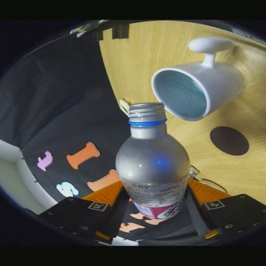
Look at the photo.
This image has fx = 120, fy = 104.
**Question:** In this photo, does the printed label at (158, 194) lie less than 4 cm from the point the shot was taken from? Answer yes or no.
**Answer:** No

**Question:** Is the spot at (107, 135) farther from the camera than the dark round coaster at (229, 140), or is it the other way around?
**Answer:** The spot at (107, 135)

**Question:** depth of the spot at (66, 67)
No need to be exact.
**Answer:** 0.54 m

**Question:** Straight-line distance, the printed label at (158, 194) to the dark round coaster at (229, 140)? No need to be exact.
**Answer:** 0.19 m

